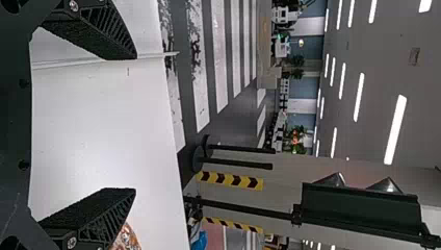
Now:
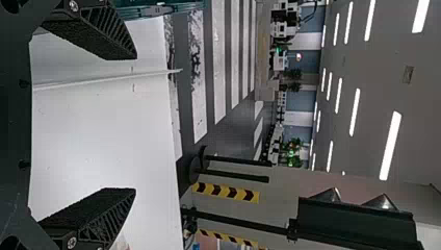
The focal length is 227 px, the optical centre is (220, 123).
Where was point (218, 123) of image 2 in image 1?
[221, 112]
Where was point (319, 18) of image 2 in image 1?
[322, 1]
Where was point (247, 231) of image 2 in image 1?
[251, 218]
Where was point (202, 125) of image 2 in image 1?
[204, 114]
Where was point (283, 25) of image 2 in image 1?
[284, 10]
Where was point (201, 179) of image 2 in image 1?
[205, 168]
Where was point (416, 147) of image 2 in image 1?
[422, 130]
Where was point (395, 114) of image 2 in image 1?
[400, 97]
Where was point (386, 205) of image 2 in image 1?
[390, 188]
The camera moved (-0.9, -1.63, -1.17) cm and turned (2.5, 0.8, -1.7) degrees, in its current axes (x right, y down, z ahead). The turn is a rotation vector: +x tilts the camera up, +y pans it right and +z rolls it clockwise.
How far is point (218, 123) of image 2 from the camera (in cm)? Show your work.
Match in image 1: (221, 112)
Lens distortion: small
Corrected for the turn = (221, 112) rotated by (-2.5, -0.8, 1.7) degrees = (218, 122)
Disparity in y = 122 - 123 = -1 px, too small to triangulate
Estimated depth: about 350.2 cm
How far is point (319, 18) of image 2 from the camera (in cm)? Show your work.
Match in image 1: (322, 1)
Lens distortion: small
Corrected for the turn = (322, 1) rotated by (-2.5, -0.8, 1.7) degrees = (319, 17)
Disparity in y = 17 - 18 = -1 px, too small to triangulate
Estimated depth: about 1224.9 cm
